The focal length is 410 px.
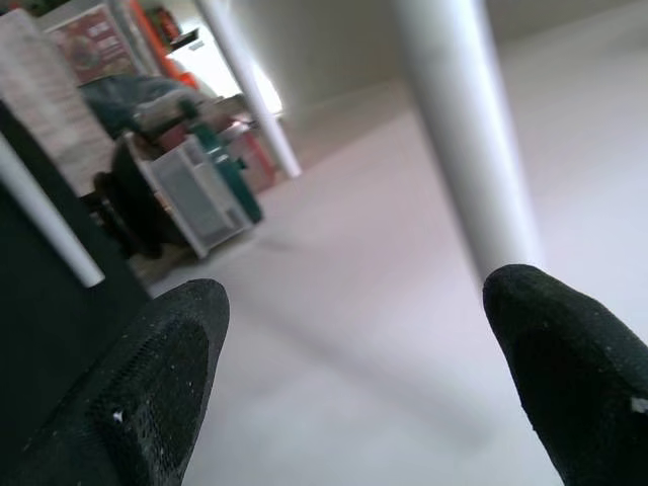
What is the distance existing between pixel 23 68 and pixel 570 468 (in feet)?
4.62

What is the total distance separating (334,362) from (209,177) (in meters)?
0.67

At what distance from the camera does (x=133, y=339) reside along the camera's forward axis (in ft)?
0.23

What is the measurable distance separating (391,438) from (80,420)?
0.35 meters

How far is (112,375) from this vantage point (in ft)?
0.20

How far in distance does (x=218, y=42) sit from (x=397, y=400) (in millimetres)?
517

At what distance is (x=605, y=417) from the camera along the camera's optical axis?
61 mm

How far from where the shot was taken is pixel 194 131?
1.02 metres

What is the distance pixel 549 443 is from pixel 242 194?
101.9cm

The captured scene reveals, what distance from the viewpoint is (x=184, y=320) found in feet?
0.25

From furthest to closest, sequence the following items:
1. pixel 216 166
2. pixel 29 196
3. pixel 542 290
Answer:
pixel 216 166 > pixel 29 196 > pixel 542 290

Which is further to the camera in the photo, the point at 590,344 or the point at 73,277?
the point at 73,277

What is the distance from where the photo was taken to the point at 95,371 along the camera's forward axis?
64 millimetres

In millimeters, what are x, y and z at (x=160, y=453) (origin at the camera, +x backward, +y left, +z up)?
(-65, 26, -34)

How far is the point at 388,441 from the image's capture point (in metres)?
0.36

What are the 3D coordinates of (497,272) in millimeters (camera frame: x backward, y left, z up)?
(-93, -39, -8)

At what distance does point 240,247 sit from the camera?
1.01 m

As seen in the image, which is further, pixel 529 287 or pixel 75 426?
pixel 529 287

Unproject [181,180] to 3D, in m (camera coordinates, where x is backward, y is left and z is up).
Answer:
(-0.974, 0.340, 0.137)

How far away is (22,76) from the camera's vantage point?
42.98 inches

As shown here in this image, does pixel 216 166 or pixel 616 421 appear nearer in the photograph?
pixel 616 421

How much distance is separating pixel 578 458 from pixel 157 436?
0.224 feet

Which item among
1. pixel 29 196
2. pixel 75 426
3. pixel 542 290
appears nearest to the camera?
pixel 75 426
